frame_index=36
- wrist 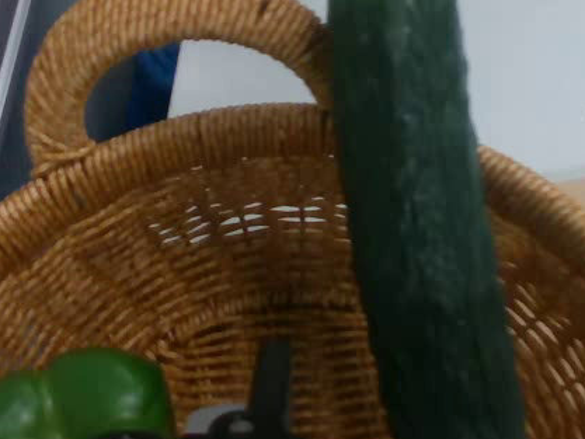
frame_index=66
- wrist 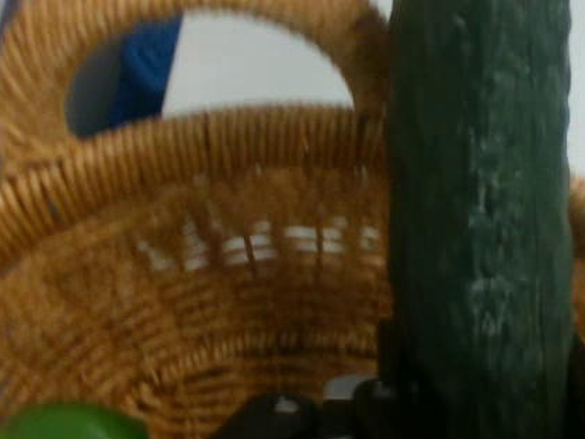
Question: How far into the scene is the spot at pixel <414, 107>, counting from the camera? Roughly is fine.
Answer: 14 cm

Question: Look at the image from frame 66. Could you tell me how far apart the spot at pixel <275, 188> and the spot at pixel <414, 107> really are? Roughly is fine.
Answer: 10 cm

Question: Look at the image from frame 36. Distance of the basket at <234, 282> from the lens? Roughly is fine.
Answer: 32 cm

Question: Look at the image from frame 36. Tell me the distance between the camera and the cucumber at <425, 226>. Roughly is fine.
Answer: 22 cm

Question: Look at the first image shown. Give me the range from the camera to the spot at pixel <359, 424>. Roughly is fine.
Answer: 31 cm

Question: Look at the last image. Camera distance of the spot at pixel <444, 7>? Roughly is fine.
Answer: 14 cm

